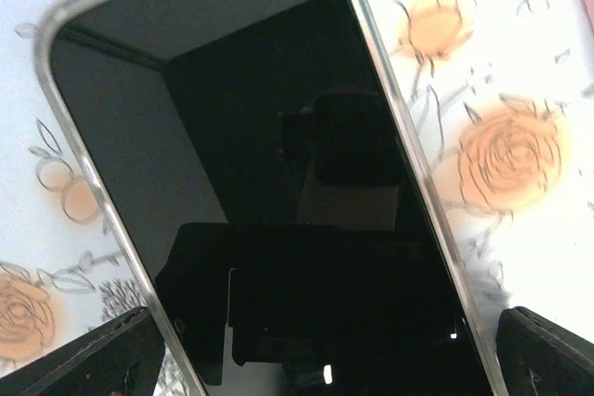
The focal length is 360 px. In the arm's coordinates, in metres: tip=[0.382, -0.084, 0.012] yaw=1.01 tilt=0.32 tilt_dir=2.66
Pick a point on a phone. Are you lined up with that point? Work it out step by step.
Phone: at (231, 110)
Where the gripper would land: (331, 326)
Error right in the image ~ -0.025 m
Error up in the image ~ 0.058 m
Image right, in the arm's axes = (cos(yaw), sin(yaw)) = (cos(1.01), sin(1.01)) = (0.532, 0.847)
Image up, in the arm's axes = (-sin(yaw), cos(yaw)) = (-0.847, 0.532)
Move = error right * image right + error up * image up = -0.025 * (0.532, 0.847) + 0.058 * (-0.847, 0.532) = (-0.062, 0.010) m
Goal = tip + move = (0.382, -0.084) + (-0.062, 0.010) = (0.320, -0.074) m
Length of the move = sqrt((-0.062)**2 + 0.010**2) = 0.063 m
Lined up (within 0.02 m)? 0.063 >= 0.02, so no
